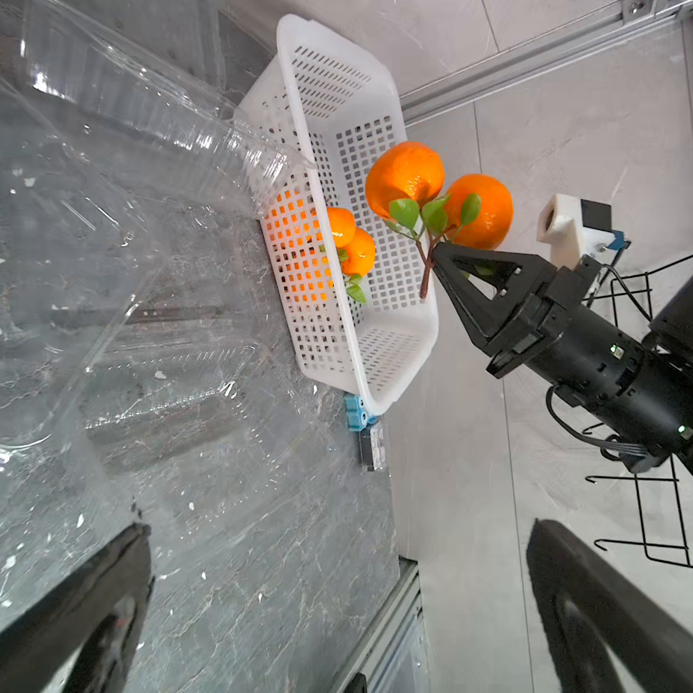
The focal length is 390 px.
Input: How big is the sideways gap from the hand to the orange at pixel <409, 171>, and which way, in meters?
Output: right: 0.051 m
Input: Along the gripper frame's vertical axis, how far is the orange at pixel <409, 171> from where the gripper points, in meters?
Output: up: 0.056 m
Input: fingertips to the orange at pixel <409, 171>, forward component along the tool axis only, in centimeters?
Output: 26.0 cm
